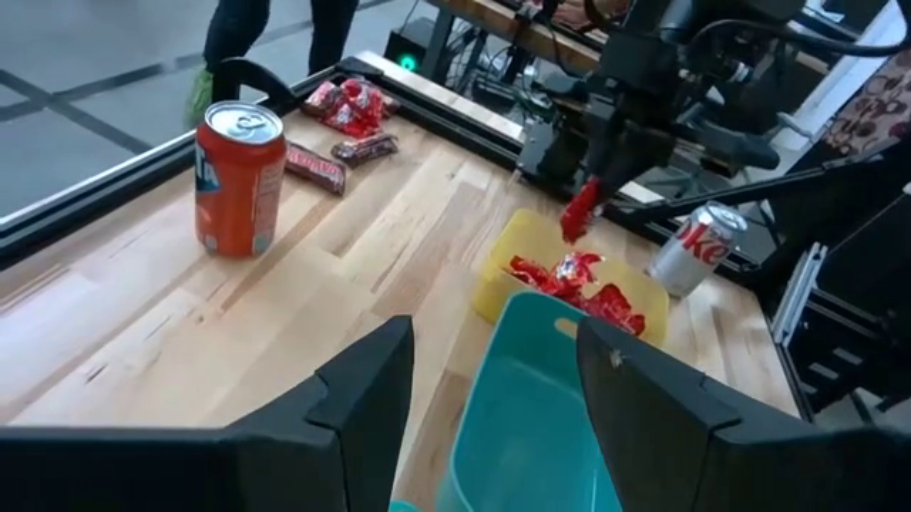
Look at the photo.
For a straight-on approach to the red can at (x=242, y=148), shift the end effector 16.9 cm to the left and 1.7 cm up.
The along-axis distance from the fingertips to the red can at (x=242, y=148) works out to 24.5 cm.
With respect to the gripper tips, the lateral displacement of the yellow bin at (x=530, y=239) is 6.8 cm to the right.
For the fingertips to be even with the yellow bin at (x=530, y=239), the arm must advance 39.5 cm.
